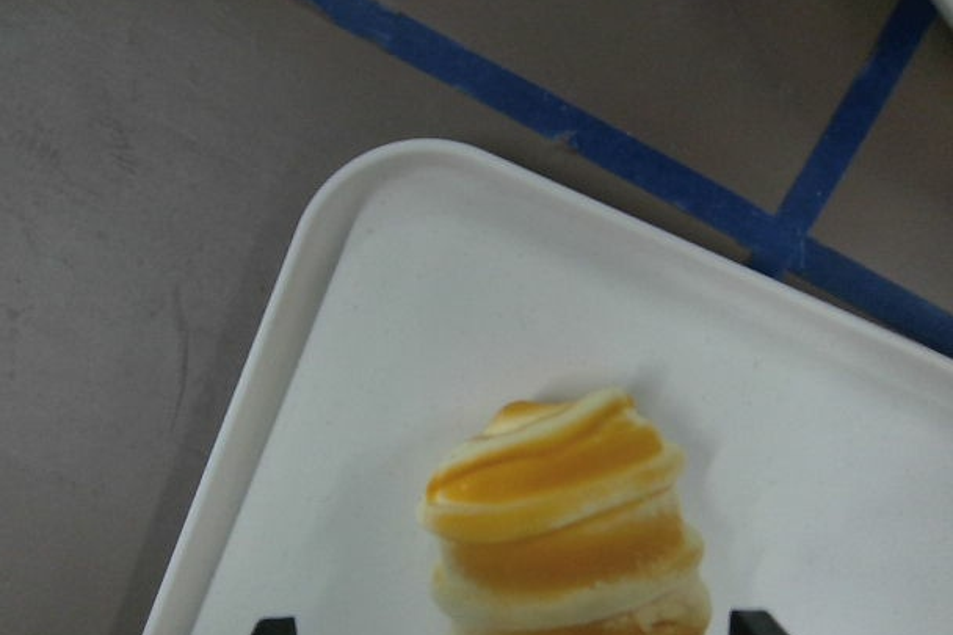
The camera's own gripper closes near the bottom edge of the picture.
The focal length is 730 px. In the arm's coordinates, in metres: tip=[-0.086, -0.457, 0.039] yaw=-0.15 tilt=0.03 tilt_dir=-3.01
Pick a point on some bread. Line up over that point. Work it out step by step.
Bread: pixel (569, 527)
Going straight down, the gripper lands at: (507, 625)
Offset right in the picture ≈ 0.014 m
Offset up in the picture ≈ 0.022 m
Picture right, in the arm's axes = (cos(yaw), sin(yaw)) = (cos(-0.15), sin(-0.15)) = (0.989, -0.149)
Picture up, in the arm's axes = (-sin(yaw), cos(yaw)) = (0.149, 0.989)
Move = offset right × picture right + offset up × picture up = 0.014 × (0.989, -0.149) + 0.022 × (0.149, 0.989) = (0.017, 0.020) m
New position = tip + move = (-0.086, -0.457) + (0.017, 0.020) = (-0.069, -0.437) m
Distance to move = √(0.017² + 0.020²) = 0.026 m
Lined up to begin with (within 0.02 m)? 0.026 ≥ 0.02, so no
